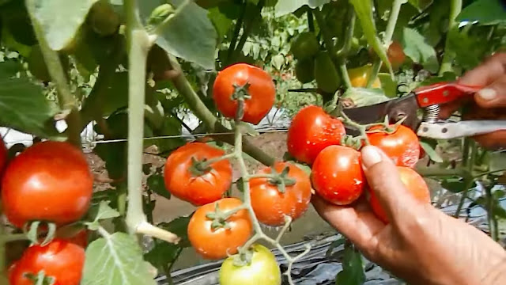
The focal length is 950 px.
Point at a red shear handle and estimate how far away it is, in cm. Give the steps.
Position in the image: (443, 93)
Edges: (417, 96), (482, 87)
Span in pixels = sqrt((482 - 417)**2 + (96 - 87)**2) = 66 px
Real span ~ 7.5 cm
Depth = focal length * real span / span in pixels = 950 * 7.5 / 66 = 108.0 cm
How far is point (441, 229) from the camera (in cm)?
99.5
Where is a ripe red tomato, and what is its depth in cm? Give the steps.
Position in the image: (196, 181)
Edges: (165, 167), (231, 182)
Span in pixels = sqrt((231 - 165)**2 + (182 - 167)**2) = 68 px
Real span ~ 6.3 cm
Depth = focal length * real span / span in pixels = 950 * 6.3 / 68 = 88.0 cm
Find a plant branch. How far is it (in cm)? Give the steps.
Position in the image: (211, 117)
Edges: (168, 55), (271, 165)
Span in pixels = sqrt((271 - 168)**2 + (165 - 55)**2) = 151 px
Real span ~ 16.0 cm
Depth = focal length * real span / span in pixels = 950 * 16.0 / 151 = 100.7 cm
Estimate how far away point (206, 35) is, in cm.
90.8
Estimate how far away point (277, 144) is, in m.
1.42
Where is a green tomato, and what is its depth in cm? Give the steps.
Position in the image: (326, 73)
Edges: (320, 52), (332, 93)
Span in pixels = sqrt((332 - 320)**2 + (93 - 52)**2) = 43 px
Real span ~ 5.1 cm
Depth = focal length * real span / span in pixels = 950 * 5.1 / 43 = 112.7 cm
